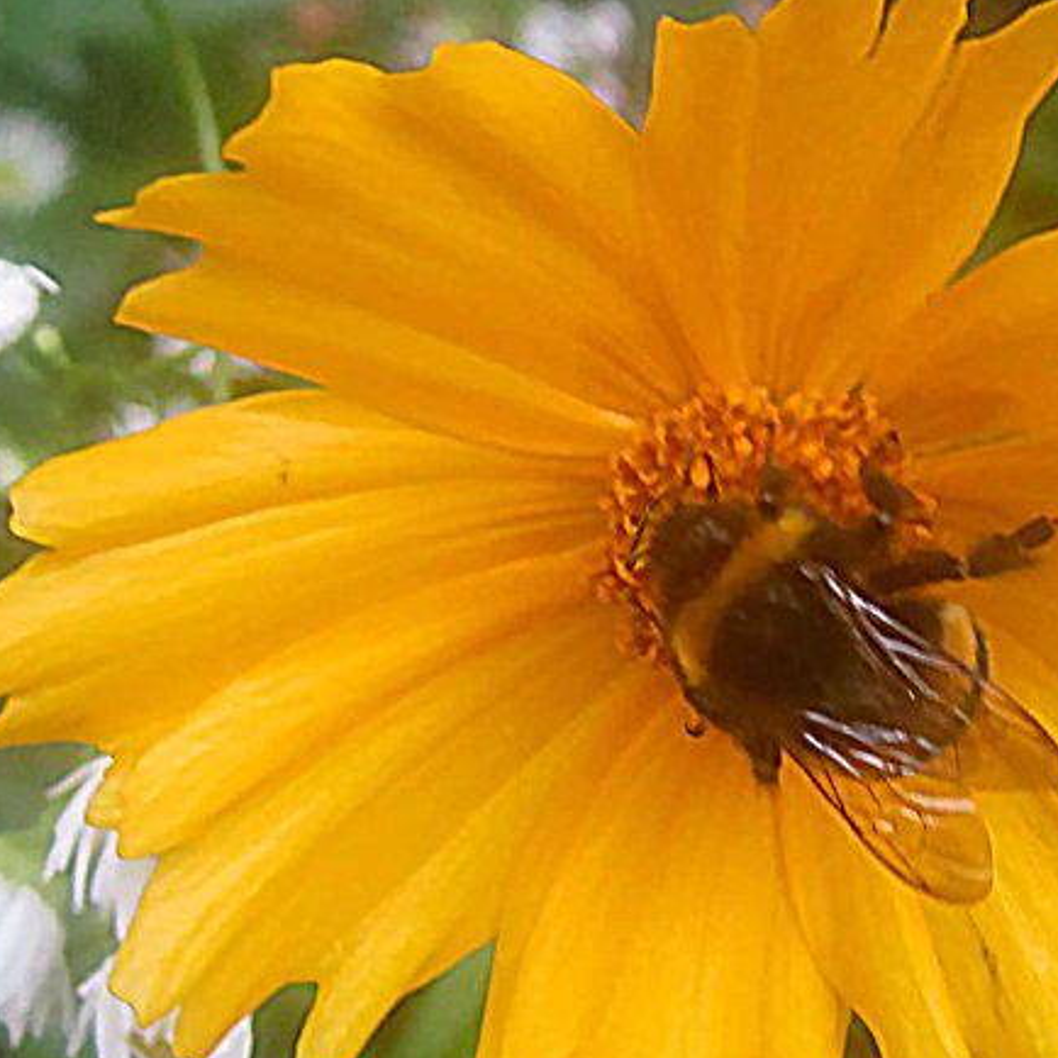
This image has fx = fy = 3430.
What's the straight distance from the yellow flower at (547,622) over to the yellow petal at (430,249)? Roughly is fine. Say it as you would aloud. Two centimetres
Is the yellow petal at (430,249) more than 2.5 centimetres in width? No
